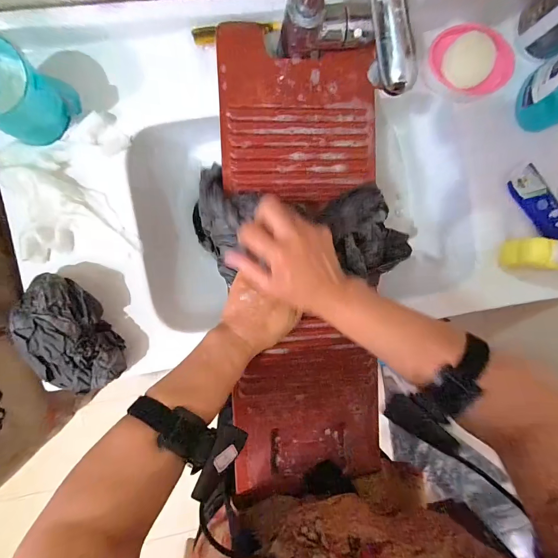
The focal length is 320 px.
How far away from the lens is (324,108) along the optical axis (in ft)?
1.346

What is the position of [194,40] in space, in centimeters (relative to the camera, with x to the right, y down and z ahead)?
(-10.9, -30.8, 41.3)

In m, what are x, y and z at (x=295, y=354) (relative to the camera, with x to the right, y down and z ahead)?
(0.022, 0.102, 0.427)

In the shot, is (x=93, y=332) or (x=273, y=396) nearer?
(x=93, y=332)

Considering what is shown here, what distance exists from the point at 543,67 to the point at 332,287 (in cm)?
43.3

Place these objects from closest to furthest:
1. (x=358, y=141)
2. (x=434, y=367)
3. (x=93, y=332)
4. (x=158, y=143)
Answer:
(x=434, y=367), (x=93, y=332), (x=358, y=141), (x=158, y=143)

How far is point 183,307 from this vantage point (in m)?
0.485

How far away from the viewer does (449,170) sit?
50.7 cm

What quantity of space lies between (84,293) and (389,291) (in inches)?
18.31

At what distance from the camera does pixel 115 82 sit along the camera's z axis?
415 mm

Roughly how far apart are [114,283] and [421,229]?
0.489m

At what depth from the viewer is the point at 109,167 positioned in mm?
417

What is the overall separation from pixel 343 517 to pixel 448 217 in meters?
0.450

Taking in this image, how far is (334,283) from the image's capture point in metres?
0.345

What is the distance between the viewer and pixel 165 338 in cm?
43.8

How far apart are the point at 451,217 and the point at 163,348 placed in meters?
0.484

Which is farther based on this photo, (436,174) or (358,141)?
(436,174)

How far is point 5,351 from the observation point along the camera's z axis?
0.487 meters

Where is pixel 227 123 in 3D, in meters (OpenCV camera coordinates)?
(-0.064, -0.195, 0.402)

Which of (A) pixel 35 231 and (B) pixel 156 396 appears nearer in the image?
(B) pixel 156 396

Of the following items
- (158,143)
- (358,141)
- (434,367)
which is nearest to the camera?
(434,367)

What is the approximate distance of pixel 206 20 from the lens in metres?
0.403

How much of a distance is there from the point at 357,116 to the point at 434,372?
1.058ft
